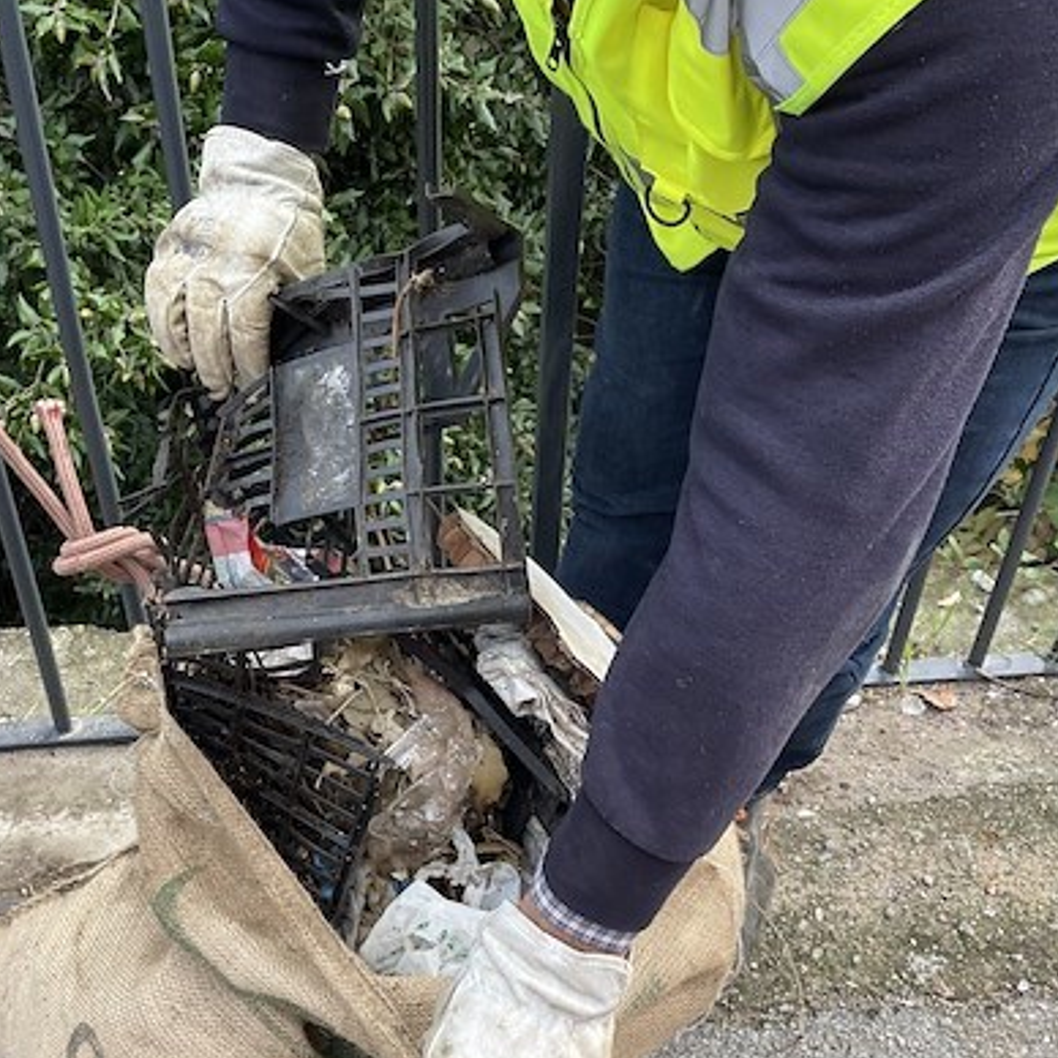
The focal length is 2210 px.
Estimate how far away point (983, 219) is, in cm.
124.7
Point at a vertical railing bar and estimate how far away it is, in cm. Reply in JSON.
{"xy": [554, 325], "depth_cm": 195.9}
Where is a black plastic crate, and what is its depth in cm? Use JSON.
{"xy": [353, 459], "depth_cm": 160.6}
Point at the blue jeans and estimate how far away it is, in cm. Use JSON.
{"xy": [666, 402], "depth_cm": 181.3}
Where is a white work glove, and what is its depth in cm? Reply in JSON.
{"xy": [233, 257], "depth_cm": 175.0}
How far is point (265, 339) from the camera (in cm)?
175.4
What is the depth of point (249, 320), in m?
1.741
